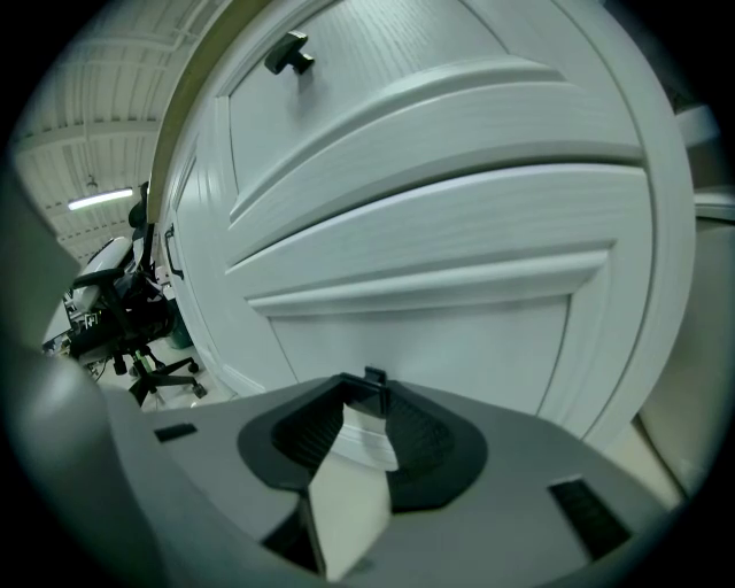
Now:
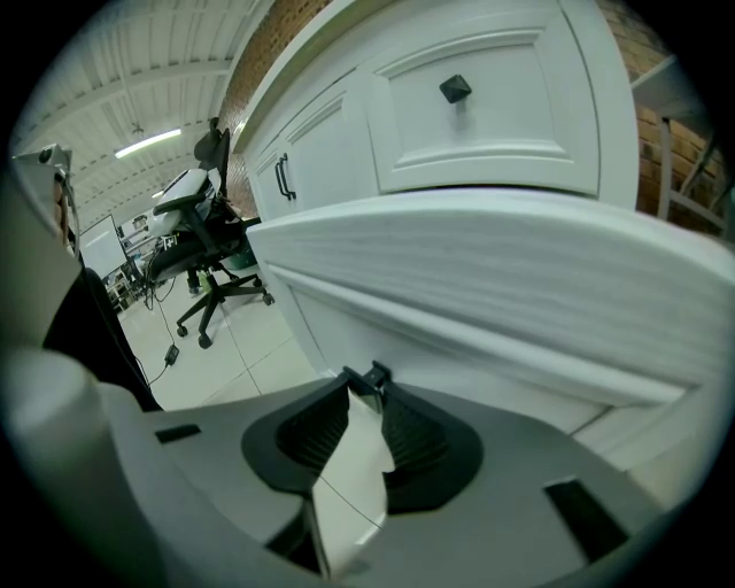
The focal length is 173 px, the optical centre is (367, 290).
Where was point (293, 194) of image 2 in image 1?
[181, 273]
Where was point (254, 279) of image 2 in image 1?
[189, 364]
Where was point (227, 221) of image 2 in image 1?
[150, 298]
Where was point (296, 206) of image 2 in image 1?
[187, 286]
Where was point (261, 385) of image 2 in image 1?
out of view
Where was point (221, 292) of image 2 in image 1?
[151, 380]
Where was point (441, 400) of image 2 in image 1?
on the gripper
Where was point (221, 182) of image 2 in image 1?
[143, 254]
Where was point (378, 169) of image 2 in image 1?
[219, 232]
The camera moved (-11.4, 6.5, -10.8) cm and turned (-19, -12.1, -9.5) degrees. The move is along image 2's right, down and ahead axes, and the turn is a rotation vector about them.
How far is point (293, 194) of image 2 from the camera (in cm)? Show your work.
In image 1: (181, 273)
Lens distortion: too large to triangulate
Depth ≈ 40.3 cm
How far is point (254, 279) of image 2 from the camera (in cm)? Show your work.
In image 1: (189, 364)
Lens distortion: too large to triangulate
Depth ≈ 113.8 cm
